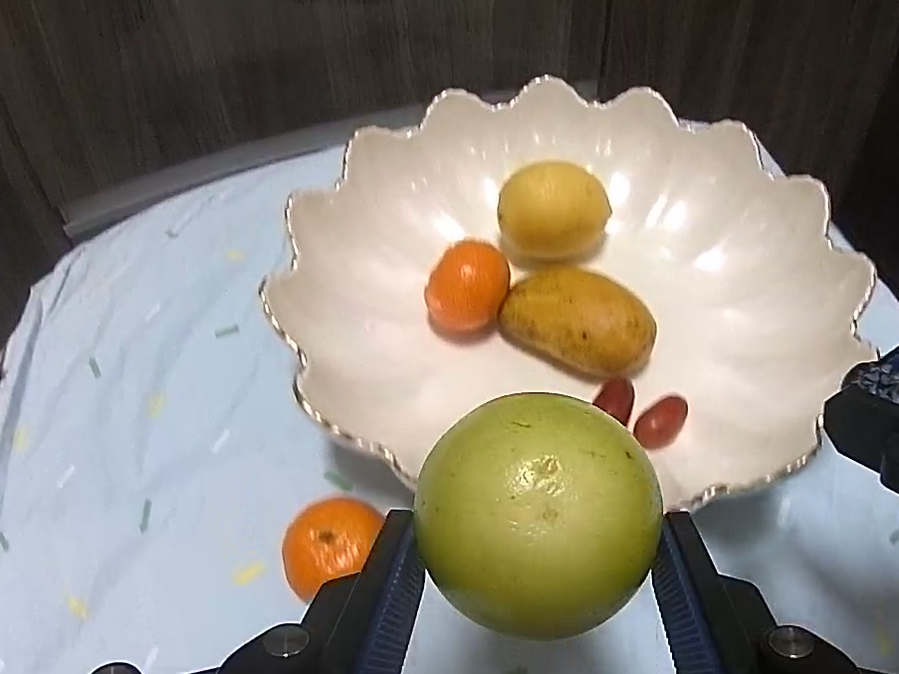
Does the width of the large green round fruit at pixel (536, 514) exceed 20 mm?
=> yes
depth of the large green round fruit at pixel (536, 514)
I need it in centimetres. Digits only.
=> 9.5
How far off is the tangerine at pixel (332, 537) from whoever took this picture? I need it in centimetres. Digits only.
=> 21.5
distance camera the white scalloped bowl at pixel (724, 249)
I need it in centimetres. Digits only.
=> 34.4
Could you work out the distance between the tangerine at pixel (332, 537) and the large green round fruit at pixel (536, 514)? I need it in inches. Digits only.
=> 5.8
